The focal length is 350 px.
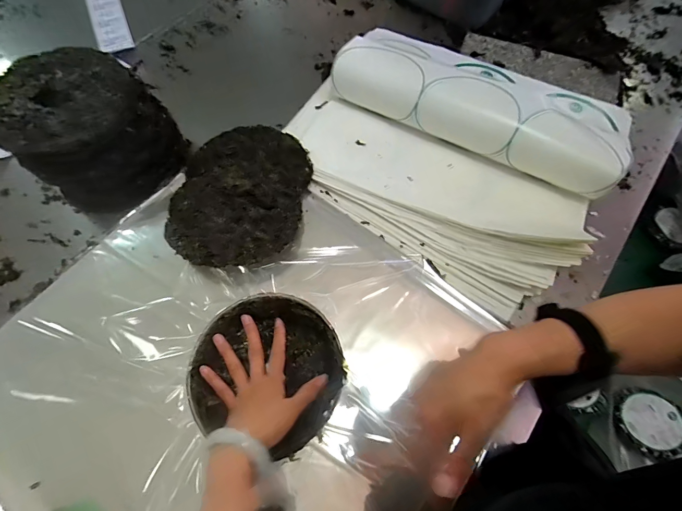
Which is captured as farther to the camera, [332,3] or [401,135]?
[332,3]

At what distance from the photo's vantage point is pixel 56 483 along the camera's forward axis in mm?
413

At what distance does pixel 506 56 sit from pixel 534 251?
43.1 cm

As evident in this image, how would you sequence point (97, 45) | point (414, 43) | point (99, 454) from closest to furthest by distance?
point (99, 454) → point (414, 43) → point (97, 45)

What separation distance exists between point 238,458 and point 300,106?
59.9 centimetres

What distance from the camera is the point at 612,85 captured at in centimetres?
65.5

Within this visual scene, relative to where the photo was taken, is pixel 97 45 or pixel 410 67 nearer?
pixel 410 67

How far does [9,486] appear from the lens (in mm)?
401

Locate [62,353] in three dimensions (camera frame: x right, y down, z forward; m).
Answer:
(-0.361, 0.128, 0.451)

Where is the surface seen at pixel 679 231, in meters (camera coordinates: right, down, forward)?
(1.093, -0.077, 1.124)

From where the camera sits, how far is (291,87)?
70.1 centimetres

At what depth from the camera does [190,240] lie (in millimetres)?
485

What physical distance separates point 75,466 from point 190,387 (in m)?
0.179

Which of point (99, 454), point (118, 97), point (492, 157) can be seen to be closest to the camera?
point (99, 454)

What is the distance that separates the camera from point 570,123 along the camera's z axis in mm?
538

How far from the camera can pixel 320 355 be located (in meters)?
0.447

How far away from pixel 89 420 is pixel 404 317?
0.431 metres

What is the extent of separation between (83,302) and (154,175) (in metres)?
0.222

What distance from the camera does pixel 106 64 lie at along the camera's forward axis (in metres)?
0.525

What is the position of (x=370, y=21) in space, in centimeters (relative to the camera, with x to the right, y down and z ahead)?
(6.7, -52.5, 78.1)

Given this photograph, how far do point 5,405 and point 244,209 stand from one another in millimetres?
376

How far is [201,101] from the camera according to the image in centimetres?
68.7

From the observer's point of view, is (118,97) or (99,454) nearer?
(99,454)
